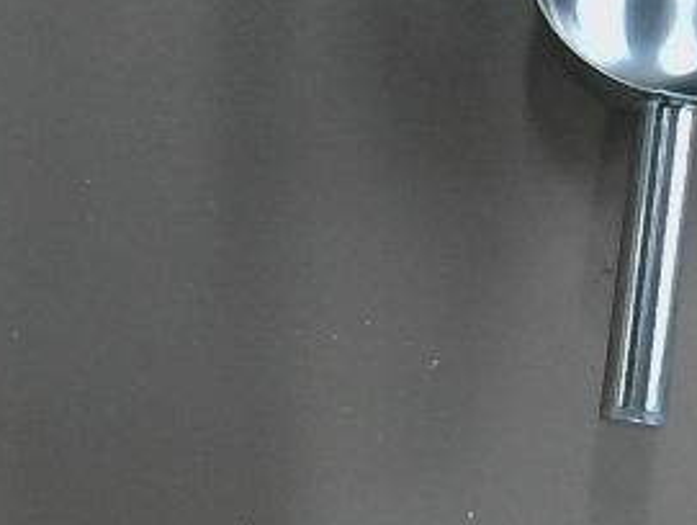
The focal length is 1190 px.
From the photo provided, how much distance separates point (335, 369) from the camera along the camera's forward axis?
0.385m

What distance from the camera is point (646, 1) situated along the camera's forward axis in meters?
0.365

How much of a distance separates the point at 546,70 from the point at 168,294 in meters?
0.143

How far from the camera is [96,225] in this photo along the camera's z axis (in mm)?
395

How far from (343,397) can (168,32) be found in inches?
5.22

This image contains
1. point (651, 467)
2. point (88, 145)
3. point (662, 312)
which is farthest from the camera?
point (88, 145)

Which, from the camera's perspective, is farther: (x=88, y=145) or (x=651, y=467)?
(x=88, y=145)

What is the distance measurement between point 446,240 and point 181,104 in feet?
0.319

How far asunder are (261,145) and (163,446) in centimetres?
10.2

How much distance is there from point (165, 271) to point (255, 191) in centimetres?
3.9

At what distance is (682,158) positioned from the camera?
1.108ft

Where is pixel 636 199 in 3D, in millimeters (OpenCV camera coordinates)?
(83, -18, 337)

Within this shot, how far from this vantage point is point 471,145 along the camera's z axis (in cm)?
38.8

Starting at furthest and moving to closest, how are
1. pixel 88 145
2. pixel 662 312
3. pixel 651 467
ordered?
pixel 88 145, pixel 651 467, pixel 662 312

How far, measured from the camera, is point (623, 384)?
0.324 m

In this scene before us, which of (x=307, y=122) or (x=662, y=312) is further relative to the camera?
(x=307, y=122)

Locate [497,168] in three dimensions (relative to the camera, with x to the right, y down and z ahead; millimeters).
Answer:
(49, -31, 387)

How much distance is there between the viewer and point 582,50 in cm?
35.2

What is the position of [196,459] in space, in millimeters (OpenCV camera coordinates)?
(-48, 63, 385)

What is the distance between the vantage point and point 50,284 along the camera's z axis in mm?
394

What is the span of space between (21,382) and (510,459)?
15.9cm

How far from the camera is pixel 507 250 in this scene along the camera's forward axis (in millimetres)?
384

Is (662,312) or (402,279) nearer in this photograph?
(662,312)
